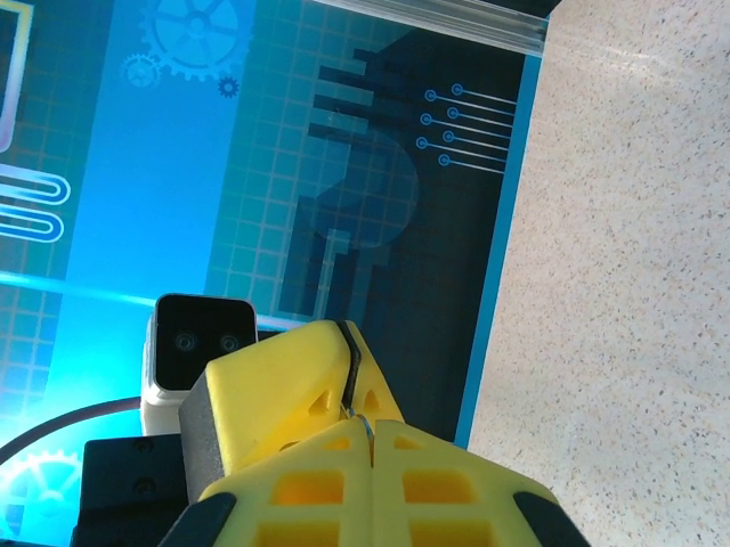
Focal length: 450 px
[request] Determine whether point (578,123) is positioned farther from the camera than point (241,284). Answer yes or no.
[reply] No.
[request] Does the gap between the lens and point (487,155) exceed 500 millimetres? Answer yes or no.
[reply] Yes.
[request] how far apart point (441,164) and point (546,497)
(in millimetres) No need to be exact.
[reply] 655 millimetres.
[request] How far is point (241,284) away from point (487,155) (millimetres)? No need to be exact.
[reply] 420 millimetres.
